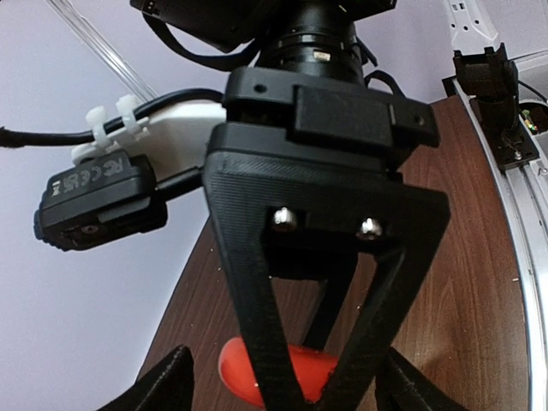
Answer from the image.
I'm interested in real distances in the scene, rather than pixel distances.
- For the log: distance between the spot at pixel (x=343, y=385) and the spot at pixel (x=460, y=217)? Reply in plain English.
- The spot at pixel (x=343, y=385) and the spot at pixel (x=460, y=217) are 34.5 centimetres apart.
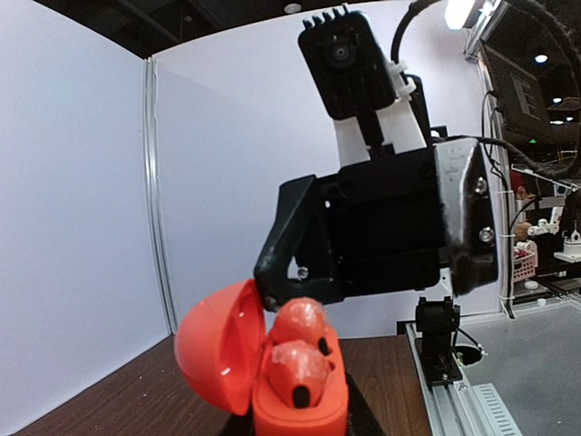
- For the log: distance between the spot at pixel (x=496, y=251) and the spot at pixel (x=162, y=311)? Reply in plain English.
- The spot at pixel (x=496, y=251) and the spot at pixel (x=162, y=311) are 97.9 centimetres apart.
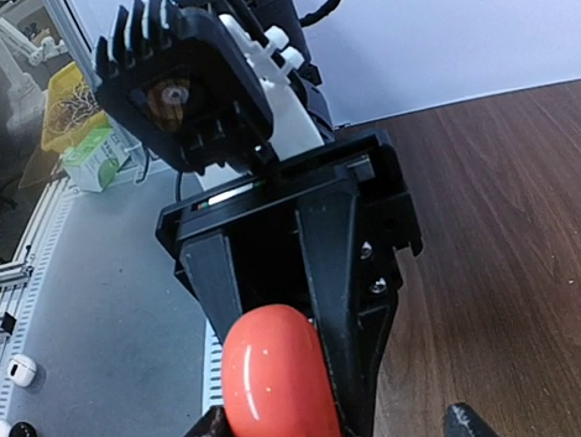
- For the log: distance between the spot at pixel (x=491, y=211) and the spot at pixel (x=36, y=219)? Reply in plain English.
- The spot at pixel (x=491, y=211) and the spot at pixel (x=36, y=219) are 82.8 centimetres apart.
